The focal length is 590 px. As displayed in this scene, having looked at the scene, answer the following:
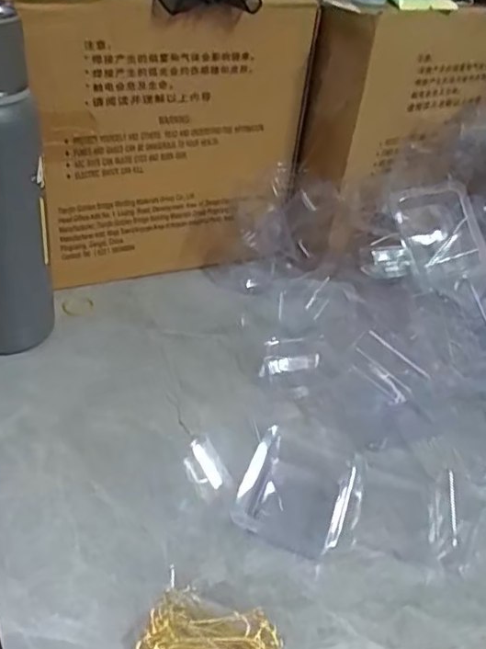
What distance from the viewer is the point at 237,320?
0.604 metres

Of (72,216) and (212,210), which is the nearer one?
(72,216)

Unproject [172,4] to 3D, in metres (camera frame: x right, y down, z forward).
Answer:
(-0.060, -0.270, 0.485)

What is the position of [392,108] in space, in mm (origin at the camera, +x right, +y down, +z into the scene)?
(145, -211, 582)

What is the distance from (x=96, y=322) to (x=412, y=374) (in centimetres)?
29.3

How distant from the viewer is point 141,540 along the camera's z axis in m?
0.382

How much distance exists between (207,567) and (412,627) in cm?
12.6

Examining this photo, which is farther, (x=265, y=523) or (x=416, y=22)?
(x=416, y=22)

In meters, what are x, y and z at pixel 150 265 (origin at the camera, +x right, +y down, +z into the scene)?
(-0.101, -0.064, 0.630)

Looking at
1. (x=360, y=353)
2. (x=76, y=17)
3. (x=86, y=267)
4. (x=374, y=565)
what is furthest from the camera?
(x=86, y=267)

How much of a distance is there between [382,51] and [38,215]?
1.100 feet

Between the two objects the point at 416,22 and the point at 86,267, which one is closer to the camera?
the point at 416,22

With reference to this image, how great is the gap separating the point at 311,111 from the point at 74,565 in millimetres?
471

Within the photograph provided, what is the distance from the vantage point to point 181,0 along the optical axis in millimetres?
479

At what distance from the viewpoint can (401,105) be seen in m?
0.587

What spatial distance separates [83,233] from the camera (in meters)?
0.572

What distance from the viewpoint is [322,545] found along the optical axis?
396 millimetres

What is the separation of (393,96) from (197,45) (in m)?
0.197

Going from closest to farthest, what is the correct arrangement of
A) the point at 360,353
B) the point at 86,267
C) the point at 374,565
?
1. the point at 374,565
2. the point at 360,353
3. the point at 86,267

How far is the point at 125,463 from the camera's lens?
16.84 inches

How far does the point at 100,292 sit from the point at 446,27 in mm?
419

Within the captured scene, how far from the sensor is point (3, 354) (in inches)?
19.75

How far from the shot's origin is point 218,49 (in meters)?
0.521
